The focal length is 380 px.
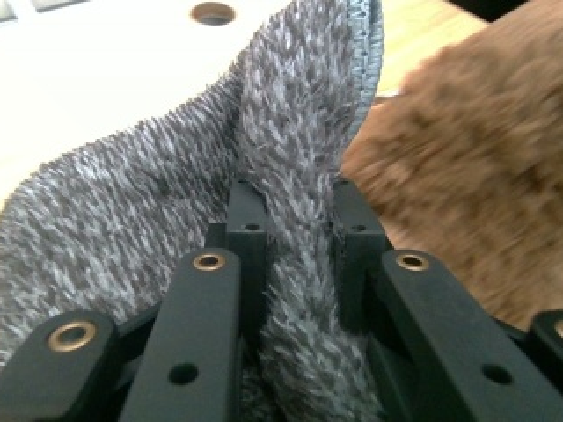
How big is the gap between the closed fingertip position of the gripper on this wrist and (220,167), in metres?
0.03

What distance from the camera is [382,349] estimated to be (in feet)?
0.24

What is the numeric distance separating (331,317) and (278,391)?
0.02 metres

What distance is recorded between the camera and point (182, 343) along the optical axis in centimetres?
5.6

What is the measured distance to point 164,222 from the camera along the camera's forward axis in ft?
0.39

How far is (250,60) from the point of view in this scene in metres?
0.11

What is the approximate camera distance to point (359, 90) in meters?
0.11

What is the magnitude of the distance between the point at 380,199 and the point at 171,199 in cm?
8.8

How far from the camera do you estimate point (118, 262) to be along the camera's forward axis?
0.11m

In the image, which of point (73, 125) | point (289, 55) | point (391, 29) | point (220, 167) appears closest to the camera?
point (289, 55)

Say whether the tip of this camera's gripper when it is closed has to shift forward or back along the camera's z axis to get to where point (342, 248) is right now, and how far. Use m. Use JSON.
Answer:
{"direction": "back", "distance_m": 0.023}

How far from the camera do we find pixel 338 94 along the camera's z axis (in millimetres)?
102

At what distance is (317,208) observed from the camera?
3.62 inches

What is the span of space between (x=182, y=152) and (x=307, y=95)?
0.157 feet

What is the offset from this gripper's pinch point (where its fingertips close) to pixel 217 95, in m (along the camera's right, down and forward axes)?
(-0.022, -0.034, 0.020)

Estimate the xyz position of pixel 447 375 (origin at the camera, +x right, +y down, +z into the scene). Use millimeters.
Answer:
(22, 22, 51)

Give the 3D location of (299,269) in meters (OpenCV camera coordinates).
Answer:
(0.004, 0.013, 0.085)

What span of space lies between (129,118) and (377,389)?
0.924ft

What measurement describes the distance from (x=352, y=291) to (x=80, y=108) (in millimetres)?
293

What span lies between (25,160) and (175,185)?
0.20 meters

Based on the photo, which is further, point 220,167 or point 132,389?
point 220,167

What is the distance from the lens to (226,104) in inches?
5.01

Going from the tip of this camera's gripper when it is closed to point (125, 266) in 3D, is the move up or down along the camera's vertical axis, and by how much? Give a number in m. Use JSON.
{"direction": "down", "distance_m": 0.021}

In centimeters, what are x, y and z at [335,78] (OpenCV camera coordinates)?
(1.4, -3.5, 10.2)

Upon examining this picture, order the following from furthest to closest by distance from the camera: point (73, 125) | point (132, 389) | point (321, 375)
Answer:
point (73, 125), point (321, 375), point (132, 389)

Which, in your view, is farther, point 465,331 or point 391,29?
point 391,29
